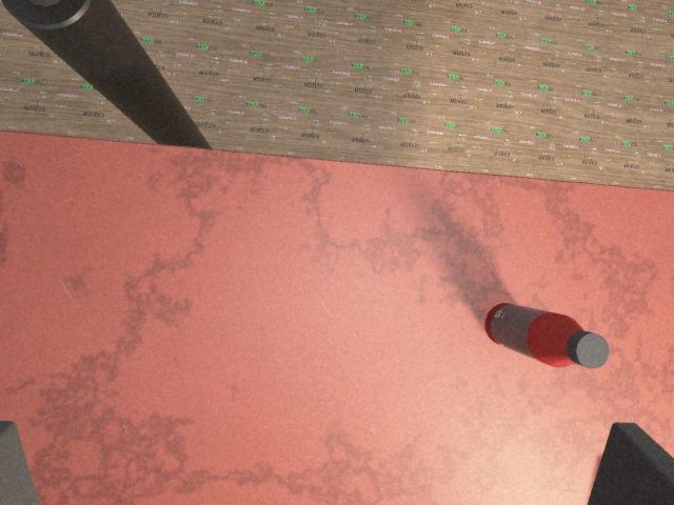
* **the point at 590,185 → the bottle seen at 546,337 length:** 23.3cm
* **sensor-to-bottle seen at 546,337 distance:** 36.9cm
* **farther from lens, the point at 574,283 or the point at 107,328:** the point at 574,283
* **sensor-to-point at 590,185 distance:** 49.2cm
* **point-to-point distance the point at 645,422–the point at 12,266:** 74.2cm
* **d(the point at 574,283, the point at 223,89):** 111.9cm
